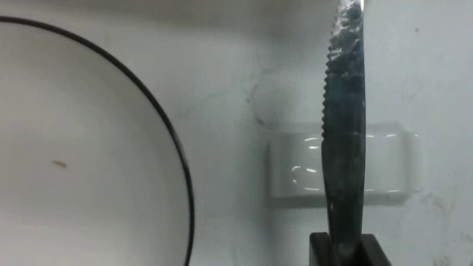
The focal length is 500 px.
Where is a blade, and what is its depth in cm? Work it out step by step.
Location: (344, 98)
Endpoints: (324, 110), (364, 111)
Size in the image = sqrt((364 - 324)^2 + (111 - 110)^2) = 40 px
Actual size ≈ 1.4 cm
Distance = focal length * actual size / size in the image = 500 * 1.4 / 40 = 17.5 cm
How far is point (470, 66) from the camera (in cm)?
28.3
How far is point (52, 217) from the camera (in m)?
0.26
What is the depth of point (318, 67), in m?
0.28
